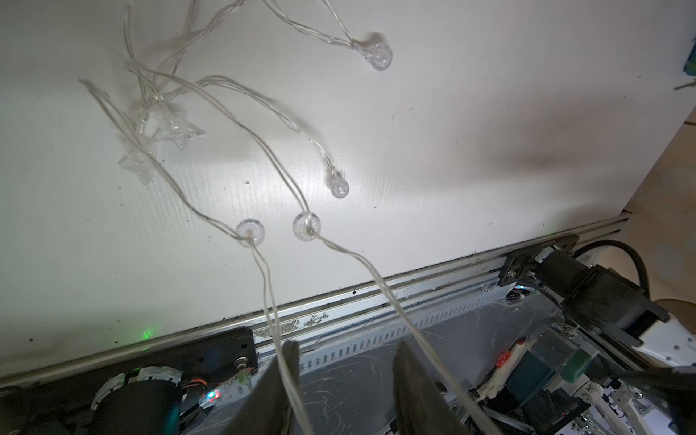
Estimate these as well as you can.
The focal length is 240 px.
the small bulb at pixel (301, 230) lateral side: left
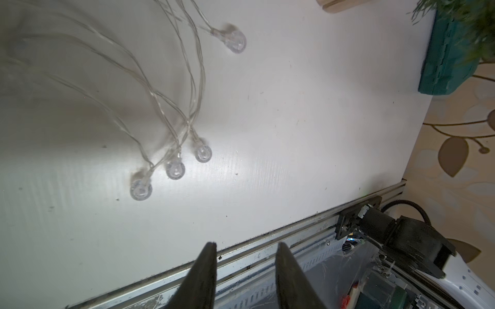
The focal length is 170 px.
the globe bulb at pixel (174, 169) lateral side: left
